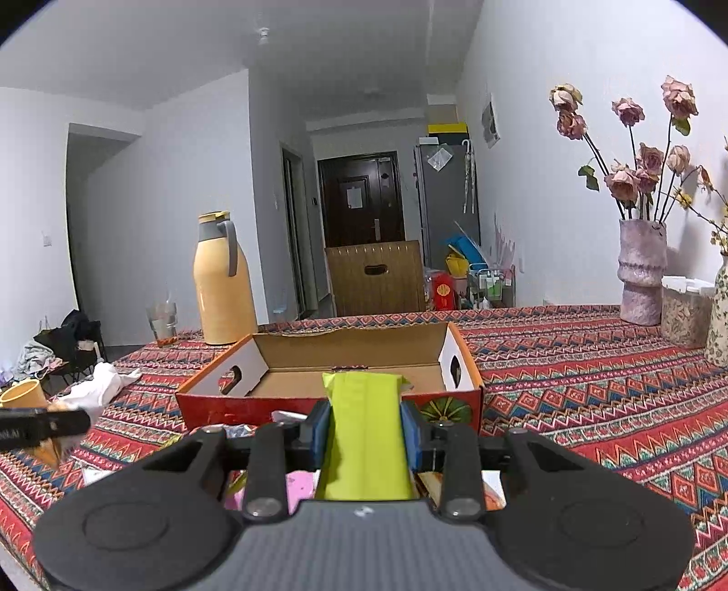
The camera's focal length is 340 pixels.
Camera-to-lime-green packet seen at (364, 437) range?
0.11 metres

Please estimate how far the lime-green packet seen at (364, 437) lies from the spot at (407, 109).
4.90 metres

Is the dark door seen at (362, 200) less than 2 metres from the camera?
no

The spot at (258, 86) — depth?
2.57 metres

Could you figure out which of the spot at (407, 109) and the spot at (467, 50) is farther away?
the spot at (407, 109)

Is the spot at (274, 255) less than 1.9 metres away from where the picture was taken?
no

